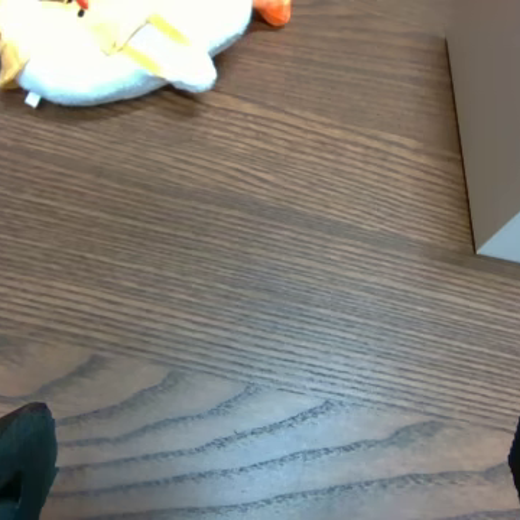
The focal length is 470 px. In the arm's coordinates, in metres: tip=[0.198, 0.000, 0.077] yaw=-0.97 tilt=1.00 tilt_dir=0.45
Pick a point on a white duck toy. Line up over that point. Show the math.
White duck toy: at (90, 51)
Going straight down, the gripper lands at: (228, 472)
Gap right in the image ≈ -0.080 m
Gap up in the image ≈ 0.171 m
Image right, in the arm's axes = (cos(yaw), sin(yaw)) = (cos(-0.97), sin(-0.97)) = (0.565, -0.825)
Image up, in the arm's axes = (-sin(yaw), cos(yaw)) = (0.825, 0.565)
Move = gap right * image right + gap up * image up = -0.080 * (0.565, -0.825) + 0.171 * (0.825, 0.565) = (0.096, 0.163) m
Target = tip + move = (0.198, 0.000) + (0.096, 0.163) = (0.294, 0.163) m
Length of the move = sqrt(0.096^2 + 0.163^2) = 0.189 m
Lined up before moving (within 0.02 m)? 0.189 >= 0.02, so no
